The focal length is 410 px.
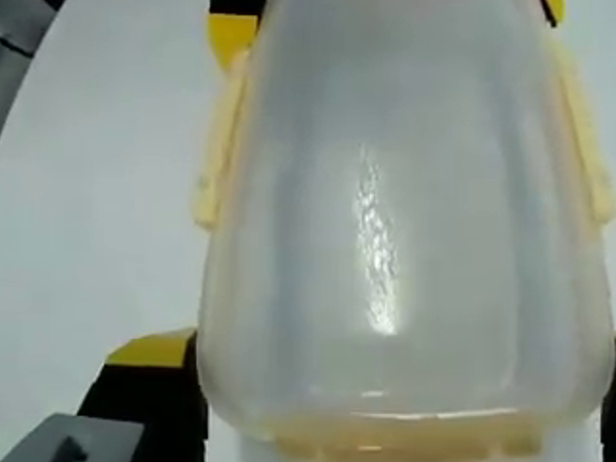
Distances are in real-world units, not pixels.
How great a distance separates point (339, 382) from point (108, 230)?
0.168 m

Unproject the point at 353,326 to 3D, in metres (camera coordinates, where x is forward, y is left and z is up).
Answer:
(0.091, -0.010, -0.022)

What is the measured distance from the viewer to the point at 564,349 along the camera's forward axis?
0.079 m

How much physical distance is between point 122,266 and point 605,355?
0.206 meters

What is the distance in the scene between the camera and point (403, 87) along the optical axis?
0.111 meters

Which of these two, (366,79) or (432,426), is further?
(366,79)

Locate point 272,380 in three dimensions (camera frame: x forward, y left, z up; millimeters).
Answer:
(91, 9, -35)

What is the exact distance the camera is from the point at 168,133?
0.716 ft

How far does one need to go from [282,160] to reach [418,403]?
0.071 metres

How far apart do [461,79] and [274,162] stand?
0.196 feet

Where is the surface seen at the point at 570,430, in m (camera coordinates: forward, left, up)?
(0.131, -0.102, -0.090)

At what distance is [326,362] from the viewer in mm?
90

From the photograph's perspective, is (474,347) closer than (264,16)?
Yes

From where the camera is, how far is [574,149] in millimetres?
97

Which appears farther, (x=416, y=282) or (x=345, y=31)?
(x=345, y=31)

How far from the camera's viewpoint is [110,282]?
196 millimetres

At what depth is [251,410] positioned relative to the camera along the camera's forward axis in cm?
9.1

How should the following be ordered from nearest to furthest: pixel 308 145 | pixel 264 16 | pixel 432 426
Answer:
1. pixel 432 426
2. pixel 308 145
3. pixel 264 16

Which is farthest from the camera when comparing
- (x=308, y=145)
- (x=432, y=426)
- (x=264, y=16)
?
(x=264, y=16)

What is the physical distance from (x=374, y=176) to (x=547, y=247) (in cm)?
4.8

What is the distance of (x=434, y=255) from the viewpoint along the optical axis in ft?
0.305

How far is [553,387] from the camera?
7.6 cm
